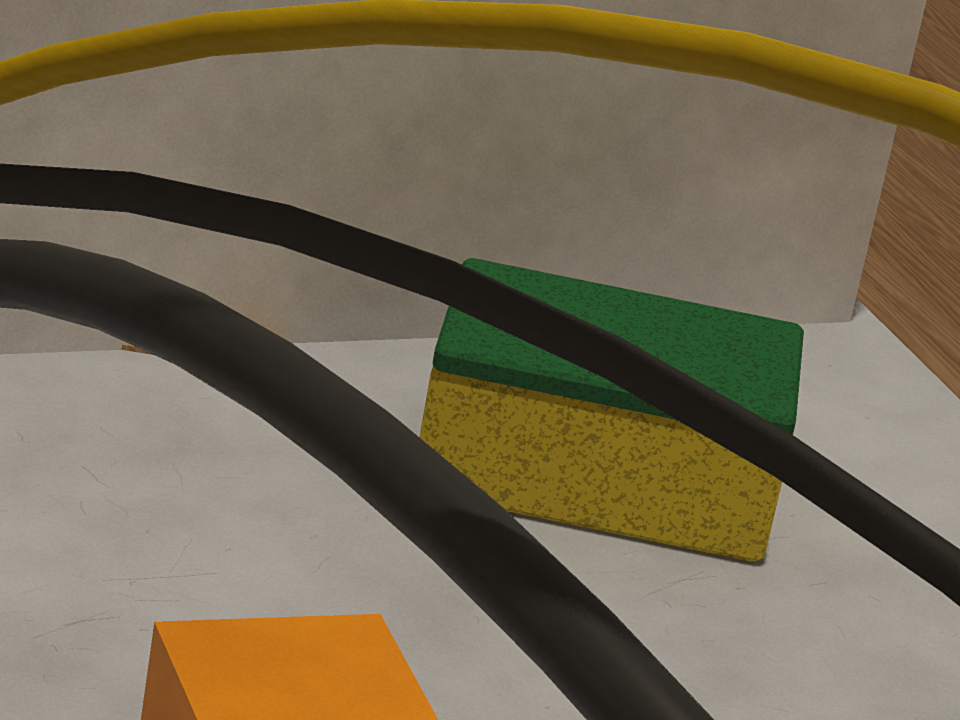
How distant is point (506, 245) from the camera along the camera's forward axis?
2.929 ft

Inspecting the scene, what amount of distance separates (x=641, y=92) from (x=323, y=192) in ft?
0.30

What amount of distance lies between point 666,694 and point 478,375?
370mm

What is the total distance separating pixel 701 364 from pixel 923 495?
0.08 m

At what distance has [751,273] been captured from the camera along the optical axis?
36.58 inches

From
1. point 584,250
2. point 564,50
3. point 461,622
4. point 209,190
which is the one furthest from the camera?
point 584,250

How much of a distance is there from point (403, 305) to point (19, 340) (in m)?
0.11

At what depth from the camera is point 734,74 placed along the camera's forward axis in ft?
1.39

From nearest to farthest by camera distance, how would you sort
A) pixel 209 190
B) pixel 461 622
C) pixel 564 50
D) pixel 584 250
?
1. pixel 564 50
2. pixel 209 190
3. pixel 461 622
4. pixel 584 250

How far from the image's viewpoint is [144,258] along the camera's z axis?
851 millimetres

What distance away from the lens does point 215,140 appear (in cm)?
84.3

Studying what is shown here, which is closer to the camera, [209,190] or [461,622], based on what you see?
[209,190]

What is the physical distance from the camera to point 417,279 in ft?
1.50

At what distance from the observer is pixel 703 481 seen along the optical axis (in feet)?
2.64

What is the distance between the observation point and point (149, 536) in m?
0.78

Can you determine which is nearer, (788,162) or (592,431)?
(592,431)

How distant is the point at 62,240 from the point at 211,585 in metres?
0.12

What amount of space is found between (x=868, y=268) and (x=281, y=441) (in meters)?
2.13

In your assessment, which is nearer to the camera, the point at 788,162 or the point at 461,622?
the point at 461,622

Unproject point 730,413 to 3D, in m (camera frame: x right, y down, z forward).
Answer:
(0.033, 0.007, 0.436)

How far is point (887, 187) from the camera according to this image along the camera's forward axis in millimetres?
3095

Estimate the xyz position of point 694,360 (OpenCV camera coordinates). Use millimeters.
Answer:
(53, 0, 817)

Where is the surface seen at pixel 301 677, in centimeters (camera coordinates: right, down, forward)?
(-3.7, 6.6, 68.7)
